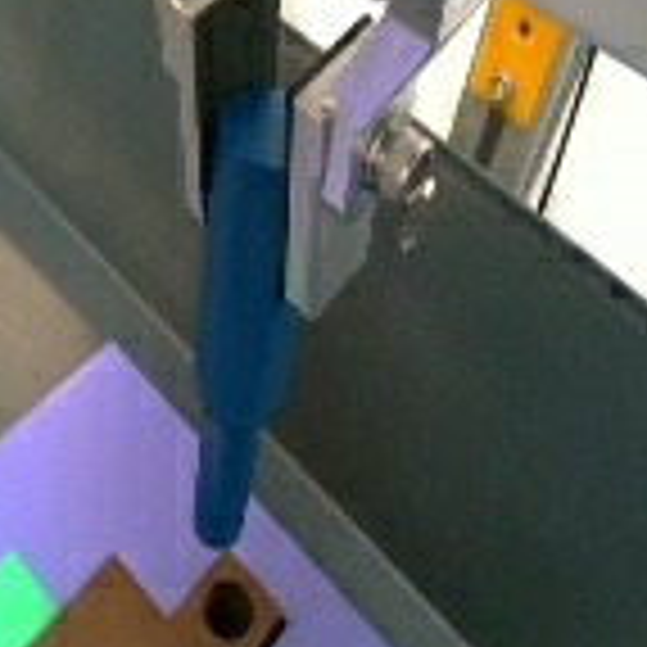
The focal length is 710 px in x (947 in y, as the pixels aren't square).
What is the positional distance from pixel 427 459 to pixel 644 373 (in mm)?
99

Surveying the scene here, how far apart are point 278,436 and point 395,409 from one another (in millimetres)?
74

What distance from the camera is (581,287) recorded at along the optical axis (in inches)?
11.51

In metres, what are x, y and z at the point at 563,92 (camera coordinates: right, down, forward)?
(0.106, -0.077, 0.335)

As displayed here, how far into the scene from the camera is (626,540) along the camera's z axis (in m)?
0.303

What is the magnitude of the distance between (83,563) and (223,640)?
6.1 cm

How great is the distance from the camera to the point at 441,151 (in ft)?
1.014

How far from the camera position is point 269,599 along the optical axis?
272mm

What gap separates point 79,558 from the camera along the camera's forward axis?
0.270 meters

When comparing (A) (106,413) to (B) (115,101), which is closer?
(A) (106,413)

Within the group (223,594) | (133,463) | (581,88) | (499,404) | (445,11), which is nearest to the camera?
(445,11)

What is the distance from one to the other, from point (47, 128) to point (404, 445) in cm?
26.8

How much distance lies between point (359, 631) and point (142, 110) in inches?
9.43

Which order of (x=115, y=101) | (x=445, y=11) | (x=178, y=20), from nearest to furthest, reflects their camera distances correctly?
(x=445, y=11), (x=178, y=20), (x=115, y=101)

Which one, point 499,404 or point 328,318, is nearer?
point 499,404

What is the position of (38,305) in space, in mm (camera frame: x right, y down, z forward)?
(-168, -8, 401)

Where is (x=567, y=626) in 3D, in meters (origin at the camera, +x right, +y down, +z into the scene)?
(0.108, 0.102, 0.324)

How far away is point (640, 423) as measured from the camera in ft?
0.954

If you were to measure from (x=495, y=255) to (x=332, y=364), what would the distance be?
3.67 inches

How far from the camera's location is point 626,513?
30.1cm

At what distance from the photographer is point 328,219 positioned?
13.3cm

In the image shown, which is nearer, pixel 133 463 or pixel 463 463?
pixel 133 463

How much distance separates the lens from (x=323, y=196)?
0.126m
